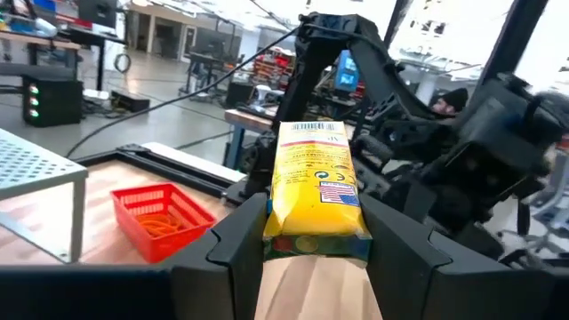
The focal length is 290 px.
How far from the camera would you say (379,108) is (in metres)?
0.358

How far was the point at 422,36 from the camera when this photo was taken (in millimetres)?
3056

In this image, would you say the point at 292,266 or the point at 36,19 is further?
the point at 36,19

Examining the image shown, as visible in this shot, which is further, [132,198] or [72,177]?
[132,198]

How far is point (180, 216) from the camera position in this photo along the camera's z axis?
52.5 centimetres

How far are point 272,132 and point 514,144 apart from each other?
42.2 centimetres

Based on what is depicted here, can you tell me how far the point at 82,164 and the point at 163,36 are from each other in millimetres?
4843

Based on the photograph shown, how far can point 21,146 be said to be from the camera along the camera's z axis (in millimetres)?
368

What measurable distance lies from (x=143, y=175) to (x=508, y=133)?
0.684 m

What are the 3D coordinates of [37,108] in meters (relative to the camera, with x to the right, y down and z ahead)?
(-2.447, -0.524, 2.800)

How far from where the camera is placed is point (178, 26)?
15.113ft

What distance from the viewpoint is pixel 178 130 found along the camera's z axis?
3668mm

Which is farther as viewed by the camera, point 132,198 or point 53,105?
point 53,105

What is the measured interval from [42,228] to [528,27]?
846mm

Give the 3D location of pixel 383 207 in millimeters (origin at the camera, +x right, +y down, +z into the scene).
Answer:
(32, 15, 94)

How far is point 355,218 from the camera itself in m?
0.090

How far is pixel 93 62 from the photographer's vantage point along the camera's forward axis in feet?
12.683

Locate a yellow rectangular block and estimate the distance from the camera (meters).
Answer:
(313, 190), 0.099 meters
